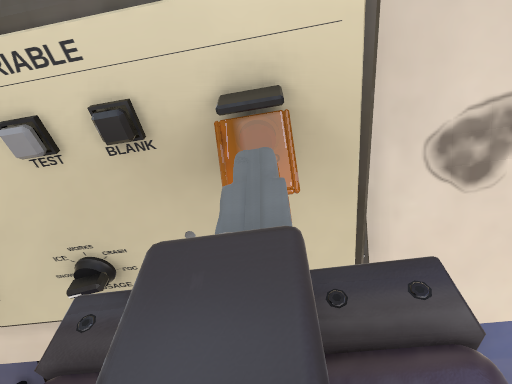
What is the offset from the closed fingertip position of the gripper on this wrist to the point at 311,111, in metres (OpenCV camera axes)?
(0.035, -0.042, 0.035)

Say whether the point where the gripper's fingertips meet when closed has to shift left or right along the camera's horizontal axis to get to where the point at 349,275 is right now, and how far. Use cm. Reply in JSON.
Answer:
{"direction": "right", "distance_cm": 2.1}

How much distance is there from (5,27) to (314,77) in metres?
0.18

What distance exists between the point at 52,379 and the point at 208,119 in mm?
160

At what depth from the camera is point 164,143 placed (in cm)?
20.7

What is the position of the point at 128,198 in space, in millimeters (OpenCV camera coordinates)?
(-103, 5, 236)

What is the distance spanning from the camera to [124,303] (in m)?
0.07

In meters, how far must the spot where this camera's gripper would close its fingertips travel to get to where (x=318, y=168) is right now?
0.08

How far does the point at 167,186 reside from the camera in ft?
0.75

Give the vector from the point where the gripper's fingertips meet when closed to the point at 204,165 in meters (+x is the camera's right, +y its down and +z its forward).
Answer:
(-0.039, -0.008, 0.060)

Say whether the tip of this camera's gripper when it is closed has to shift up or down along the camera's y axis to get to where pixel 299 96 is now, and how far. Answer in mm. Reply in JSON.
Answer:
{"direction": "up", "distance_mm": 49}

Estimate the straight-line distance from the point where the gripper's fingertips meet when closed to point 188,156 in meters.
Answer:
0.08

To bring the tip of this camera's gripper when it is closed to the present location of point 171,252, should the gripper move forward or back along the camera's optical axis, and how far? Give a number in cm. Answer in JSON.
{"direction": "back", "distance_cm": 10.2}

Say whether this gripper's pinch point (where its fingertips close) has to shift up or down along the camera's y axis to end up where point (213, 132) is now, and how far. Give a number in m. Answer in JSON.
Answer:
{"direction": "up", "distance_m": 0.030}

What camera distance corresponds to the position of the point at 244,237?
55 mm

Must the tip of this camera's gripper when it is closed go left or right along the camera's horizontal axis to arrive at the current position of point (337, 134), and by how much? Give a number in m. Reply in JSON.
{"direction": "right", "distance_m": 0.055}

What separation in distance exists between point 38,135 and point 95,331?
188 mm

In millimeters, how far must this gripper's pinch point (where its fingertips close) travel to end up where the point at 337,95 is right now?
77

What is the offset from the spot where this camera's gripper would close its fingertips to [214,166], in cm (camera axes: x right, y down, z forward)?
(-3.2, -0.8, 6.0)

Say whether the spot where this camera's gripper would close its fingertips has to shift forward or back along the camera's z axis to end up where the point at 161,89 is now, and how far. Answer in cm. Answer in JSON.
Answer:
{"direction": "forward", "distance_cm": 2.7}
